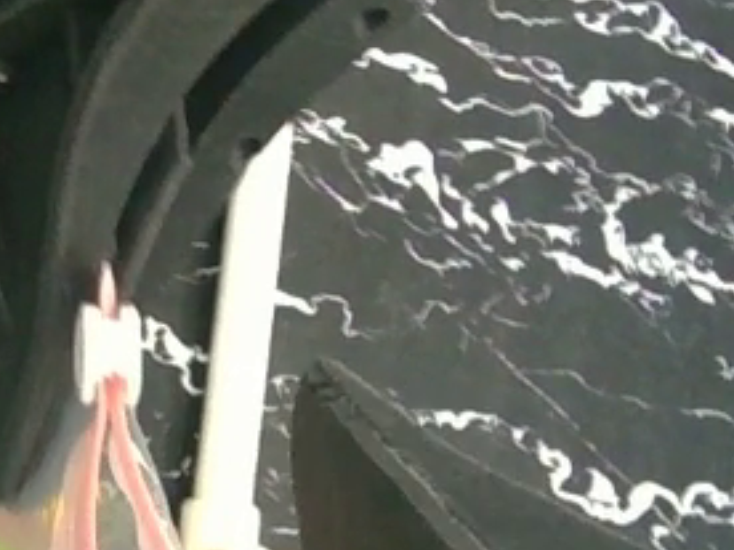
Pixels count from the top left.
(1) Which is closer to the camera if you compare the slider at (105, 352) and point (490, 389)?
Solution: the slider at (105, 352)
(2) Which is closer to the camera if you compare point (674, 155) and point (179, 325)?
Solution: point (179, 325)
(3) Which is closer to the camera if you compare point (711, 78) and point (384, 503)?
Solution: point (384, 503)
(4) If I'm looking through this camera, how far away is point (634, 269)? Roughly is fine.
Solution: approx. 27 inches
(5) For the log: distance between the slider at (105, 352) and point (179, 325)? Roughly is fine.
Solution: approx. 13 inches
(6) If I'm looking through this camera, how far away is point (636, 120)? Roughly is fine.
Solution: approx. 28 inches
